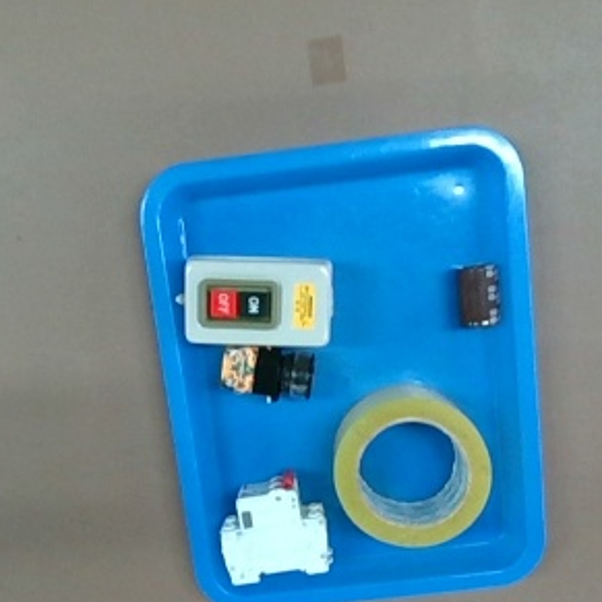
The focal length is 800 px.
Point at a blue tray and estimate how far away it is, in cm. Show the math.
Pixel: (408, 207)
Opposite edges: (325, 145), (381, 599)
Size in the image = √((381 − 325)² + (599 − 145)²) = 457 px
Real size ≈ 33.1 cm
Distance from the camera = focal length × real size / size in the image = 800 × 33.1 / 457 = 57.9 cm
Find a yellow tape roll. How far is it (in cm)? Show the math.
Pixel: (431, 522)
Opposite edges: (412, 385), (412, 547)
Size in the image = 547 − 385 = 162 px
Real size ≈ 11.6 cm
Distance from the camera = focal length × real size / size in the image = 800 × 11.6 / 162 = 57.3 cm
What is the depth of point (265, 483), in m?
0.62
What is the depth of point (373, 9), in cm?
54.3
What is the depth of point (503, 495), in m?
0.61
